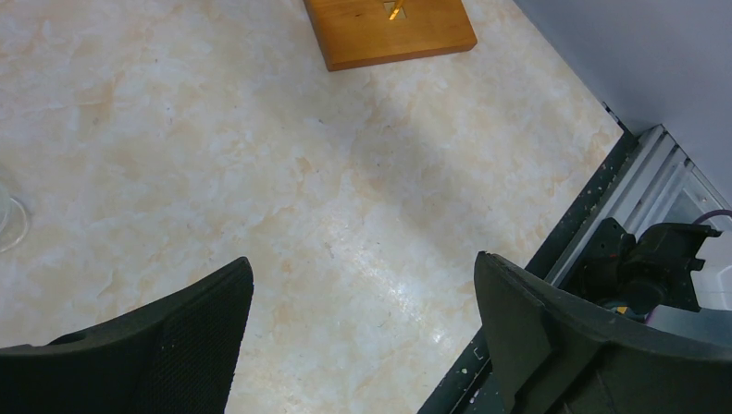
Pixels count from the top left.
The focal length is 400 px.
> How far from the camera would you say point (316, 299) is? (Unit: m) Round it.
0.41m
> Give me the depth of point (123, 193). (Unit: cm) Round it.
38cm
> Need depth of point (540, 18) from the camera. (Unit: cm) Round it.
62cm
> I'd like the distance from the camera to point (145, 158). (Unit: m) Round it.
0.39m
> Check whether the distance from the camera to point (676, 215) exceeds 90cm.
No
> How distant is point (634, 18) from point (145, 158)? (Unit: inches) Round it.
26in
